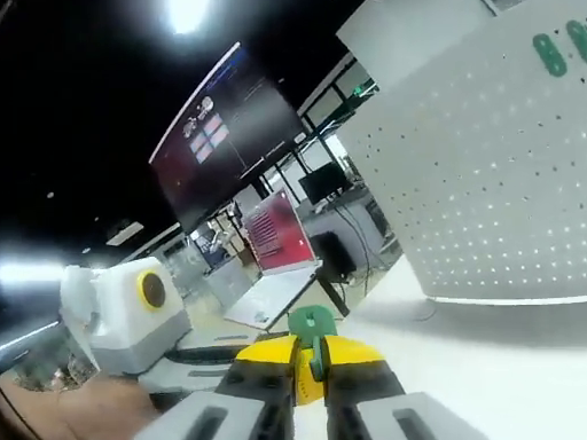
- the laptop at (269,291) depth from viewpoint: 0.75 m
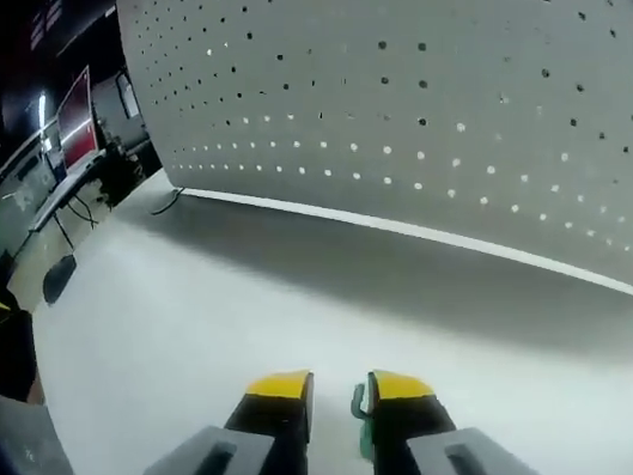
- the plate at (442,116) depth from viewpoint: 0.13 m
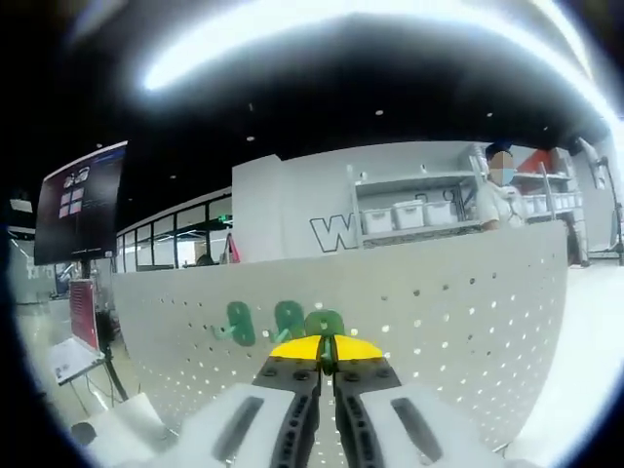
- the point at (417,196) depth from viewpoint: 2.49 m
